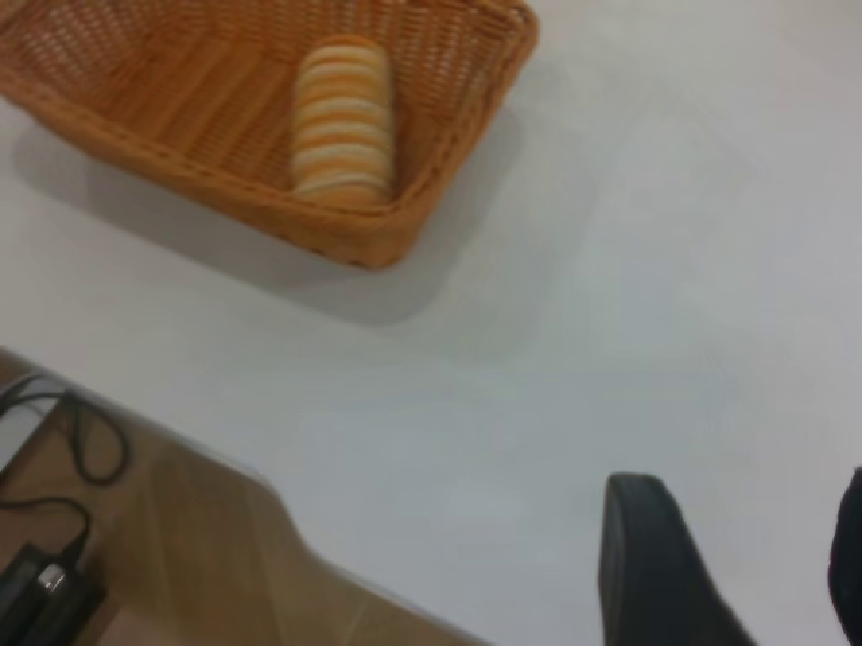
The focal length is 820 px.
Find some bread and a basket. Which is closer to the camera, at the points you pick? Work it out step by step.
Bread: pixel (342, 148), depth ≈ 47.3 cm
Basket: pixel (169, 88), depth ≈ 55.4 cm
Depths: 47.3 < 55.4
Answer: bread
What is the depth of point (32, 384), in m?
1.40
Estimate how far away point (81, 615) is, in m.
1.21
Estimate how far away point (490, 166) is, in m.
0.54
